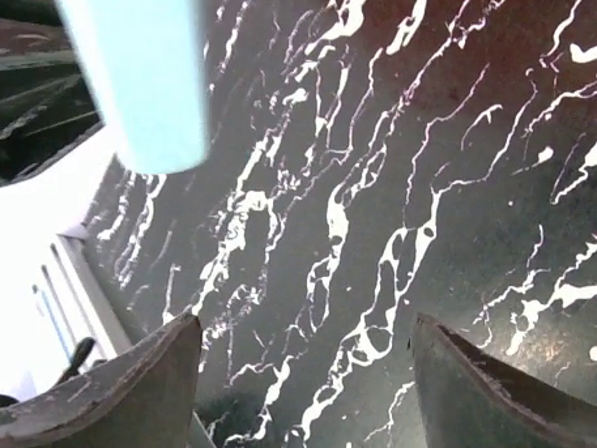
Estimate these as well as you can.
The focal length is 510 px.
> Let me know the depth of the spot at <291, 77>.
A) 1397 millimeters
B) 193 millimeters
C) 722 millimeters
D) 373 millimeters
D) 373 millimeters
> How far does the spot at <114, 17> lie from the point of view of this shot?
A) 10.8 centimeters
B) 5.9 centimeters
A) 10.8 centimeters
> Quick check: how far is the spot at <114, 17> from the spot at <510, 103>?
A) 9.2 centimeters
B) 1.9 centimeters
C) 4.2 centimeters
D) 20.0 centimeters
D) 20.0 centimeters
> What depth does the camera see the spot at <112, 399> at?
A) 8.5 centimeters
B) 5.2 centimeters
A) 8.5 centimeters
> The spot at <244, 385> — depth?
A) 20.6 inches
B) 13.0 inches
B) 13.0 inches
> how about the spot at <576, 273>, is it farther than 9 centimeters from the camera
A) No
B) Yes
B) Yes
